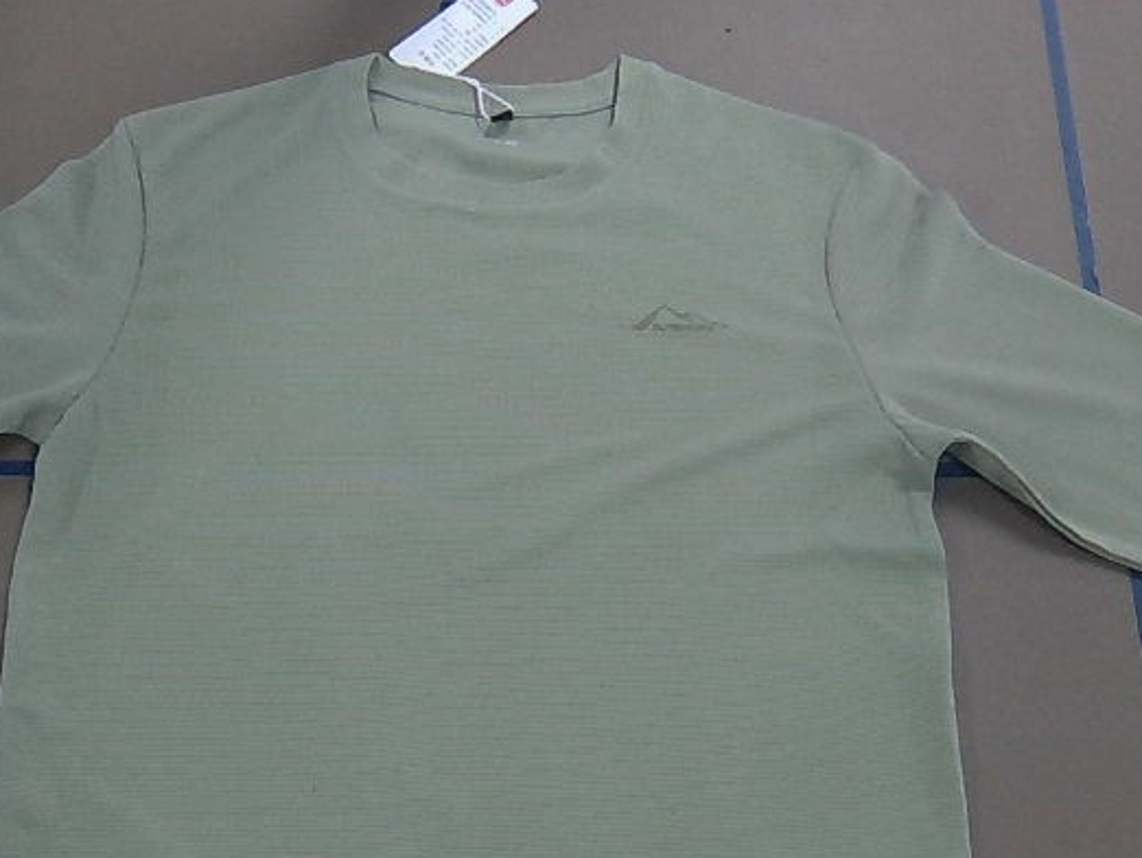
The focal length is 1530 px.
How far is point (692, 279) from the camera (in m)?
0.943
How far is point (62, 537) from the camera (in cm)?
87.9
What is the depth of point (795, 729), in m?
0.842
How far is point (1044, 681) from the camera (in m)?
0.857
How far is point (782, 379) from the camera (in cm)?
92.2
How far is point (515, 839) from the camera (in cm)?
82.1
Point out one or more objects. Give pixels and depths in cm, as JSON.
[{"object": "olive green long-sleeve shirt", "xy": [478, 688], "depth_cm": 85.2}, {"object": "white paper hang tag", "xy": [471, 22], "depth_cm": 101.3}]
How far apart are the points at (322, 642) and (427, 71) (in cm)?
40.0
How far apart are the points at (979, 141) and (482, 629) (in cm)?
46.7
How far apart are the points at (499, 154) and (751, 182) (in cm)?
16.1
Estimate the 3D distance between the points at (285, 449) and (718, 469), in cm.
25.4
